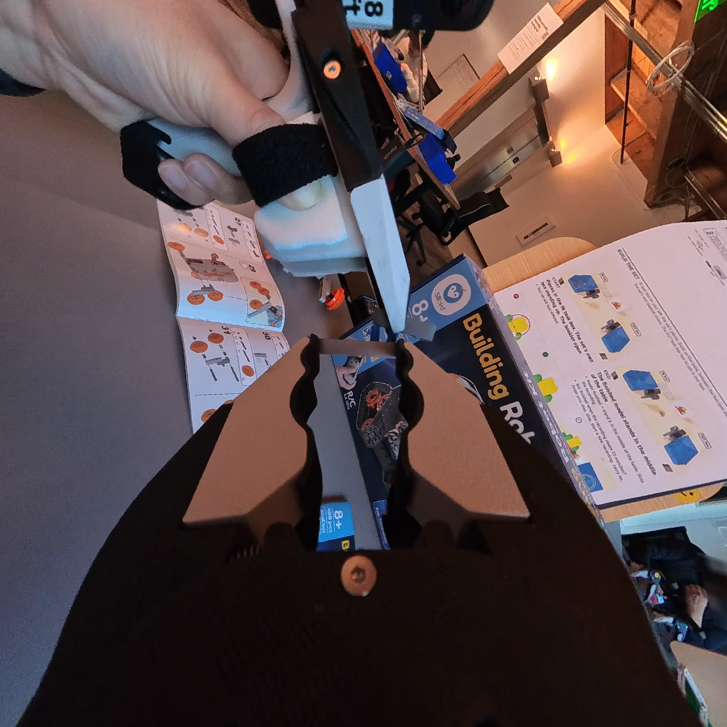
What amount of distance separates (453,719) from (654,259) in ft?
1.649

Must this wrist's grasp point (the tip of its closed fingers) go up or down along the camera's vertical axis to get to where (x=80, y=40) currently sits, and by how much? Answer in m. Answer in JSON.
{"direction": "up", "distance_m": 0.098}

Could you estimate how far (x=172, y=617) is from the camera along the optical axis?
4.6 centimetres

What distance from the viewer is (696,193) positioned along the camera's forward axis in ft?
14.708

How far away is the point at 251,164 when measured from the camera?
115mm

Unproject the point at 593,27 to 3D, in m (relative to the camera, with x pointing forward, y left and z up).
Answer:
(4.204, -3.170, 4.632)

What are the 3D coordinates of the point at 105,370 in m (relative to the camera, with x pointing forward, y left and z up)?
(0.236, 0.199, -0.005)

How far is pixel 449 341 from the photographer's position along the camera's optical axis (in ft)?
1.085

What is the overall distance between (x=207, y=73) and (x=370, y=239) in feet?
0.262

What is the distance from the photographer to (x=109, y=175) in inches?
12.06

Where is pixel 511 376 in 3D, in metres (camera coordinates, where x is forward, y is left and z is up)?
(0.289, -0.140, -0.012)

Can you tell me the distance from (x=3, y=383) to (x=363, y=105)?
10.39 inches

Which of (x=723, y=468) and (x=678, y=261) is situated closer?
(x=723, y=468)

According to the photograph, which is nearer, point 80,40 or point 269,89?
point 80,40

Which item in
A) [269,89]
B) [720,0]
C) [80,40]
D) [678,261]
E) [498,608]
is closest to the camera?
[498,608]

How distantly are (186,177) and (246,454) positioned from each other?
141 millimetres

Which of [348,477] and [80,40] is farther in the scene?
[348,477]

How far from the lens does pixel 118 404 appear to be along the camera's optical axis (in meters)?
0.233

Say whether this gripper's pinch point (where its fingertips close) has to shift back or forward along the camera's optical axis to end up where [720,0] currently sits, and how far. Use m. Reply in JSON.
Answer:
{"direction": "forward", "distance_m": 2.364}

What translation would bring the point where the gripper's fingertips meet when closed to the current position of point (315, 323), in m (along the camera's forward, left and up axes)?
(0.301, 0.069, 0.046)

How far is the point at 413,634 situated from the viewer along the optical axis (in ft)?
0.144

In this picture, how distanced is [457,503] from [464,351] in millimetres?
272

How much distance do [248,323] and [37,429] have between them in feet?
0.646

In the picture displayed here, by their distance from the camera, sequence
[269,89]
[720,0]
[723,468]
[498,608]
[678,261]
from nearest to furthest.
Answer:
[498,608] → [269,89] → [723,468] → [678,261] → [720,0]

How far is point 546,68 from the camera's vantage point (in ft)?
15.143

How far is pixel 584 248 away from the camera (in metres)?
0.395

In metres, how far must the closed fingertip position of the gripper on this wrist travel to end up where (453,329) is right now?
0.204
